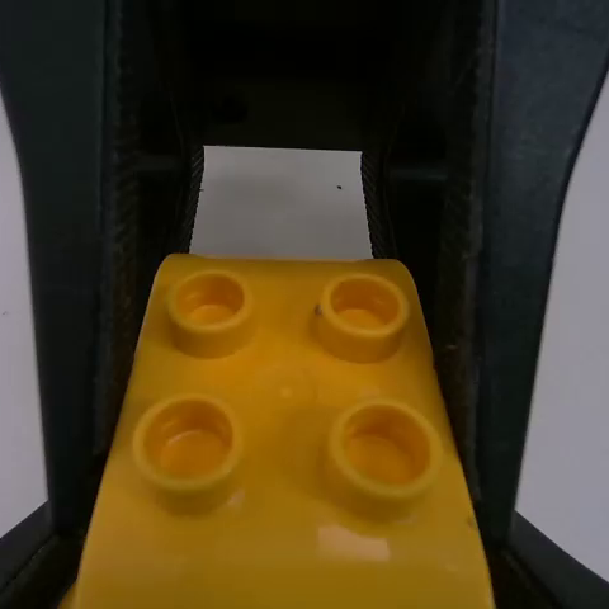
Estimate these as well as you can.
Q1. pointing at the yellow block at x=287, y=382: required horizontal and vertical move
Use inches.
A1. Right 0.1 in, up 1.6 in

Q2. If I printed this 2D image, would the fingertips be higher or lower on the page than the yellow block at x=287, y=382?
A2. Lower

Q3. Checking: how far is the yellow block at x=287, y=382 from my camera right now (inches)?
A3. 2.2 in

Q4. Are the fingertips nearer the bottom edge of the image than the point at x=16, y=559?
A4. No

